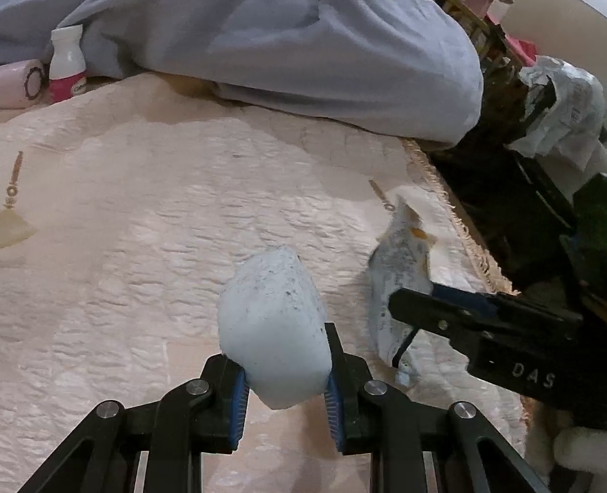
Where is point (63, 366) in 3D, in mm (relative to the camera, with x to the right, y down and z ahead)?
(-148, 73, 130)

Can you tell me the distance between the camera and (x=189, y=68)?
268 mm

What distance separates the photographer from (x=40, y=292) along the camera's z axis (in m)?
0.148

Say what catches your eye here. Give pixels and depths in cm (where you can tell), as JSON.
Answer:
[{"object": "wrapper", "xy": [401, 263]}, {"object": "grey-blue duvet", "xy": [240, 25], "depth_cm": 23.5}, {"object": "pink bedspread", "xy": [105, 234], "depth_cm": 19.4}, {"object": "white foam block", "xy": [271, 325], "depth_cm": 8.8}, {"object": "pink roll", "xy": [2, 89]}]

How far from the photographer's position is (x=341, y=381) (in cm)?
7.8

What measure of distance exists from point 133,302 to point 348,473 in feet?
0.592

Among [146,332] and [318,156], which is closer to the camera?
[146,332]

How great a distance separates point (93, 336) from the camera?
0.492ft

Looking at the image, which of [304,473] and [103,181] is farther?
[103,181]

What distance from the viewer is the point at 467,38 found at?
0.330m

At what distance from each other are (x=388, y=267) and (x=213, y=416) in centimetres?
15.9

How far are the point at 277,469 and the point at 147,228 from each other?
196mm

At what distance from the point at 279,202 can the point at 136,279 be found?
0.466 ft

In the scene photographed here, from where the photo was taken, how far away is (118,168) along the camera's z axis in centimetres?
23.3

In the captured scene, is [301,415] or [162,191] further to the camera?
[162,191]

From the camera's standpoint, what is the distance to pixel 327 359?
0.299ft

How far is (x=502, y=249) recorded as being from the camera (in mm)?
1271

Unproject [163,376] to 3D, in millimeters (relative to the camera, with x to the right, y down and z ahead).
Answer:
(-84, 78, 155)
